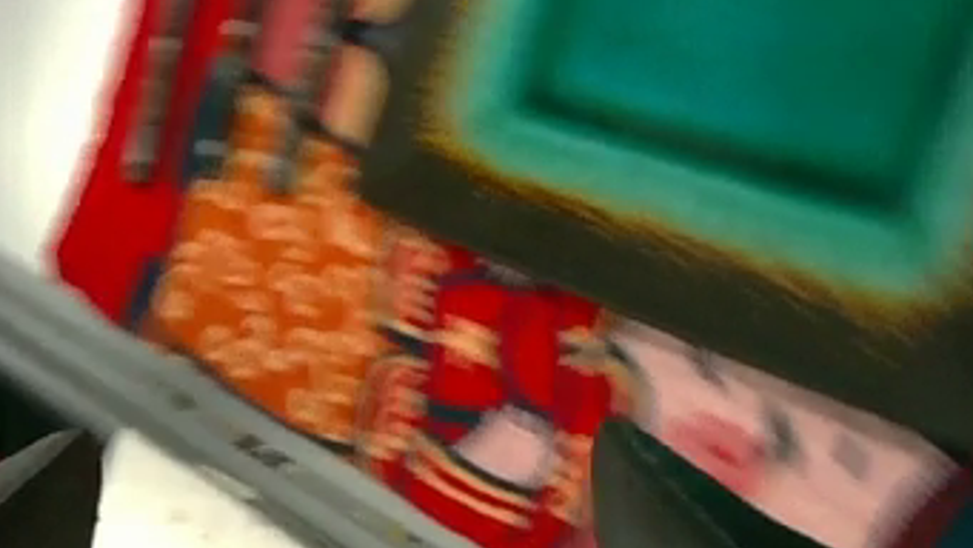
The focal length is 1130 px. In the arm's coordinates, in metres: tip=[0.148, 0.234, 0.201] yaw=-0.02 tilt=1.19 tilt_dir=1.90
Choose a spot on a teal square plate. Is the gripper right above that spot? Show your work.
Teal square plate: pixel (766, 61)
Spot straight below the gripper: (819, 478)
Error right in the image ≈ 0.000 m
Error up in the image ≈ 0.106 m
Image right, in the arm's axes = (cos(yaw), sin(yaw)) = (cos(-0.02), sin(-0.02)) = (1.000, -0.020)
Image up, in the arm's axes = (-sin(yaw), cos(yaw)) = (0.020, 1.000)
Move = error right · image right + error up · image up = 0.000 · (1.000, -0.020) + 0.106 · (0.020, 1.000) = (0.002, 0.106) m
Target = tip + move = (0.148, 0.234) + (0.002, 0.106) = (0.150, 0.340) m
Length of the move = √(0.002² + 0.106²) = 0.106 m
Lined up (within 0.02 m)? 0.106 ≥ 0.02, so no
